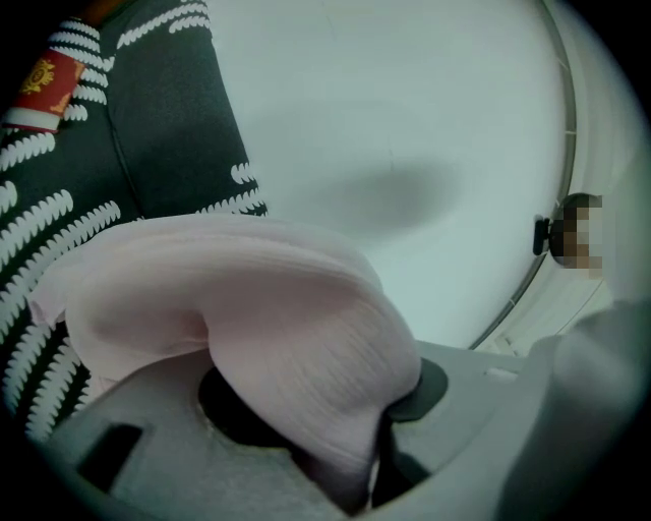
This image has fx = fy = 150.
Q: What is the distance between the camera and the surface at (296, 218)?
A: 43.2 cm.
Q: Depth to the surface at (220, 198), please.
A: Its depth is about 30.7 cm.
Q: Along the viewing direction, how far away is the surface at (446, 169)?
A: I'd estimate 37.9 cm.
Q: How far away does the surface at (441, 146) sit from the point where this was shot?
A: It's roughly 33.6 cm from the lens.
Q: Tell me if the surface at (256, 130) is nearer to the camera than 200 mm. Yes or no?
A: no
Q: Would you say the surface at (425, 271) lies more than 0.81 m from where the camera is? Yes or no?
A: no
